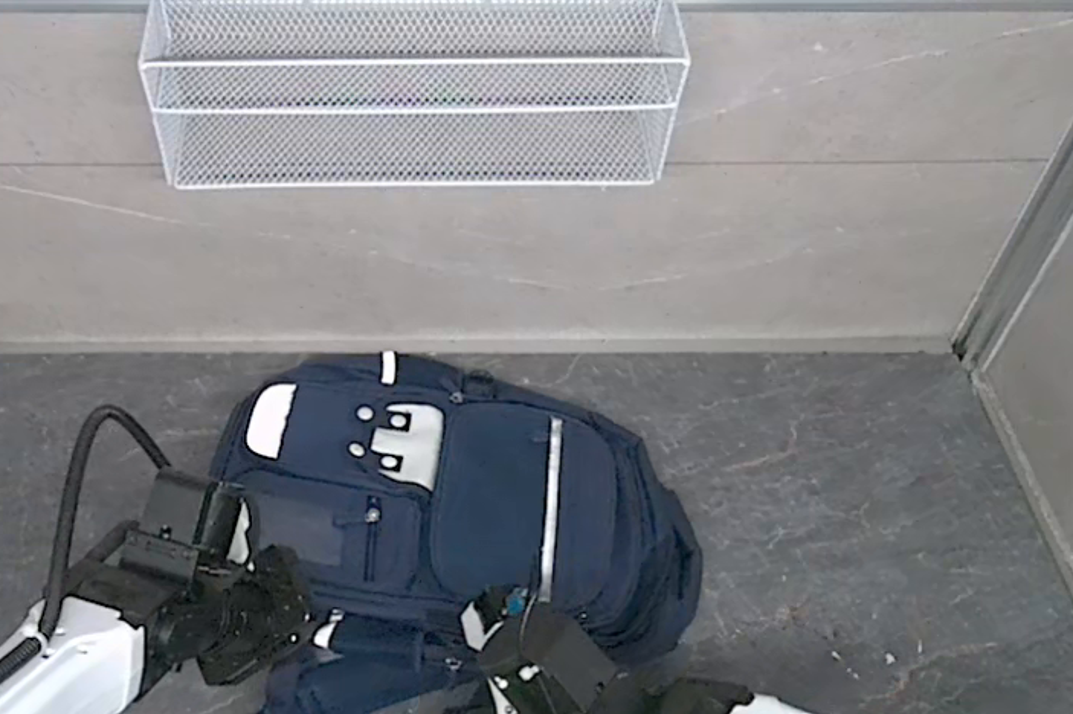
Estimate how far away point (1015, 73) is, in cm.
101.6
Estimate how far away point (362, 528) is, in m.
0.994
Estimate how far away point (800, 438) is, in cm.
116.2
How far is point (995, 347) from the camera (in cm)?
124.6
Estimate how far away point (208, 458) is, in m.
1.046
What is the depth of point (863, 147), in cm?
107.5
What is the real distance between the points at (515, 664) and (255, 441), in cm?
45.1
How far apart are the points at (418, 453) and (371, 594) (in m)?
0.185
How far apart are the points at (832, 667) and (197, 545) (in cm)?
59.8
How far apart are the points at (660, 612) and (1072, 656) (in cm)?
39.8
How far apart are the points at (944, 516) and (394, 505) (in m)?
0.548
